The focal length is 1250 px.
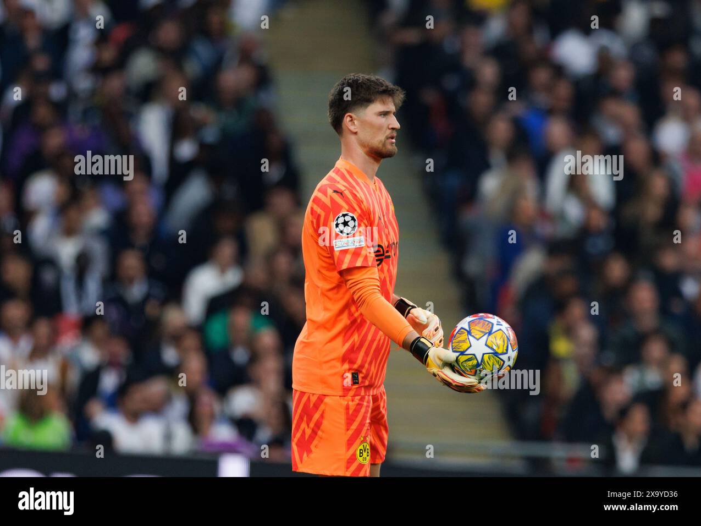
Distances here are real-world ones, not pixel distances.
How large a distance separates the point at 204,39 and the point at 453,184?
294cm

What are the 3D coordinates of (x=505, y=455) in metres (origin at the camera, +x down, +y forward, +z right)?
(1.55, 10.04, 1.25)

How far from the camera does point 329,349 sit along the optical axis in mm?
5922

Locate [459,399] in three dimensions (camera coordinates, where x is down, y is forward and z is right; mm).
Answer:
(1253, 11471, 1008)

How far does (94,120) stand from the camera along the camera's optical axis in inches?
478

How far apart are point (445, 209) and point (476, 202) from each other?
0.70 metres

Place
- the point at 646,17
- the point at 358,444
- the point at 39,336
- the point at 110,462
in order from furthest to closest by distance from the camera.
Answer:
the point at 646,17, the point at 39,336, the point at 110,462, the point at 358,444

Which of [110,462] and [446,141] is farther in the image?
[446,141]

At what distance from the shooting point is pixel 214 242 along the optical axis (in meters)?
11.4

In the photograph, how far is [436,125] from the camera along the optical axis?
12.7 metres

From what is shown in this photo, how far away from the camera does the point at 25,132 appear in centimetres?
1216

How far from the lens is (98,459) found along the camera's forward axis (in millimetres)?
9059

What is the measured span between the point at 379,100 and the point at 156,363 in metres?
5.08

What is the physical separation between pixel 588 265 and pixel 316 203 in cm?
580

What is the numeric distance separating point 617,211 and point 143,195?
4.44 meters

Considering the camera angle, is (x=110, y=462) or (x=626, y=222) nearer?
(x=110, y=462)

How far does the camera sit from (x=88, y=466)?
9.00 m

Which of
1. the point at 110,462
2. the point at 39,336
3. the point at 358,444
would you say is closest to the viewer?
the point at 358,444

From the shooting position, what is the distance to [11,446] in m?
9.80

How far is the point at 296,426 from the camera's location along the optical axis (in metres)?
6.02

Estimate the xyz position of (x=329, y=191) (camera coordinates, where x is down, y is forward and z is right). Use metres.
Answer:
(-0.34, 5.90, -0.10)

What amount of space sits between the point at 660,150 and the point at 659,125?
400 millimetres

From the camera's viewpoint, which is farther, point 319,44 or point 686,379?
point 319,44
